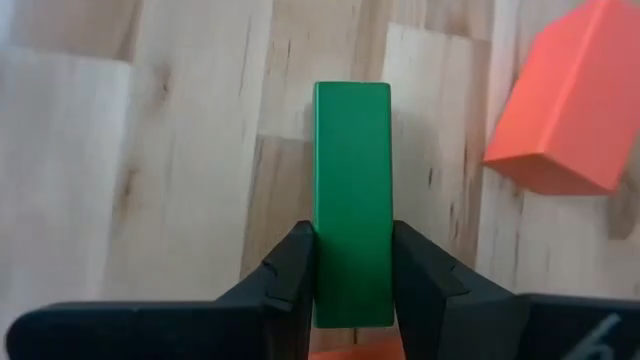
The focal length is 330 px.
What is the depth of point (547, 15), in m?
0.13
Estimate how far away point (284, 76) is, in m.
0.12
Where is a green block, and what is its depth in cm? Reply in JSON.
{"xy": [352, 104], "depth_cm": 9.1}
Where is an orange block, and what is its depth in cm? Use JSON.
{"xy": [561, 144], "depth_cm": 9.8}
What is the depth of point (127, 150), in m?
0.11
